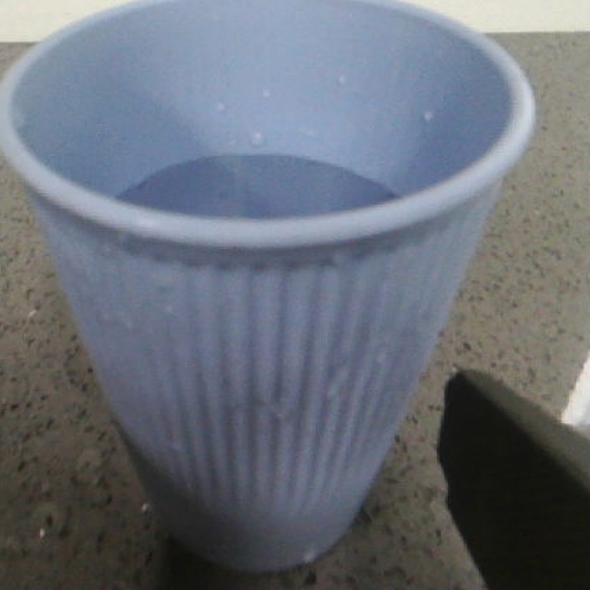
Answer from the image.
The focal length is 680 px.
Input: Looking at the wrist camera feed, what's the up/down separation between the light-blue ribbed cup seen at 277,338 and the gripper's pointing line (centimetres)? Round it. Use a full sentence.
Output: To bring the jaws onto the light-blue ribbed cup seen at 277,338 vertically in the wrist view, the gripper should travel 3 centimeters up.
